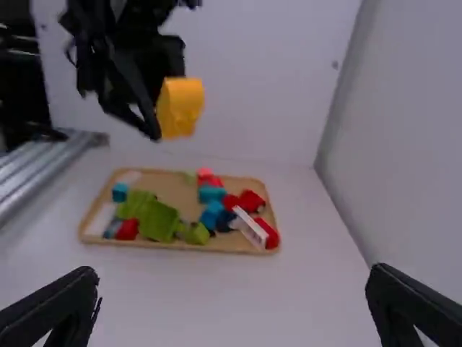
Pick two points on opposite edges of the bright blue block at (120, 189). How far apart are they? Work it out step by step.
True size ≈ 4.3 cm
Edges: (117, 202), (122, 183)
Size in pixels = √((122 - 117)² + (202 - 183)²) = 20 px
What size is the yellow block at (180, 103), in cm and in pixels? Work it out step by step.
True size ≈ 4.4 cm
Edges: (180, 77), (180, 136)
Size in pixels = 136 - 77 = 59 px
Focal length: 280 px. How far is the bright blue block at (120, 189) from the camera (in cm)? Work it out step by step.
Distance = focal length · true size / size in pixels = 280 · 4.3 / 20 = 60.2 cm
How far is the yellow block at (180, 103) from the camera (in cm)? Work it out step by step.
Distance = focal length · true size / size in pixels = 280 · 4.4 / 59 = 20.9 cm
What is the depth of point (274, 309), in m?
0.43
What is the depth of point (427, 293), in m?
0.07
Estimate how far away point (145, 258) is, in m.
0.49
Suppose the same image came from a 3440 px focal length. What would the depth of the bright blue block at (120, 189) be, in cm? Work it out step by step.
Distance = focal length · true size / size in pixels = 3440 · 4.3 / 20 = 739.6 cm
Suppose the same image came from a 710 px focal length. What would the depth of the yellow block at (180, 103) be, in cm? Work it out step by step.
Distance = focal length · true size / size in pixels = 710 · 4.4 / 59 = 52.9 cm
